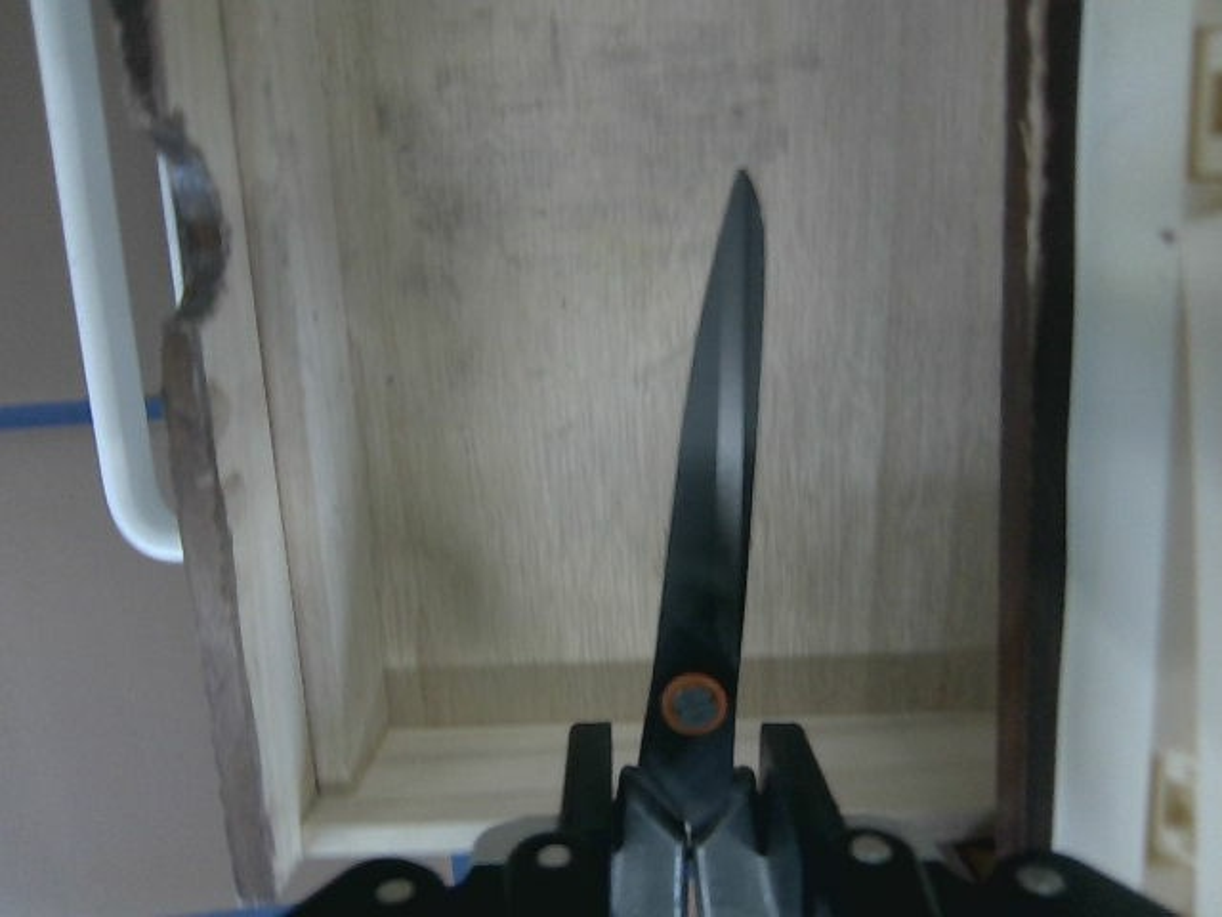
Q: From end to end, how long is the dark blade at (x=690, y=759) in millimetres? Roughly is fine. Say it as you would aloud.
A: Ninety-nine millimetres.
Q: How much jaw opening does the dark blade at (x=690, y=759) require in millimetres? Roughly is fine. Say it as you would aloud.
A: Twelve millimetres.
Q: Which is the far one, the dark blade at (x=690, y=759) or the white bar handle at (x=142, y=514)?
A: The white bar handle.
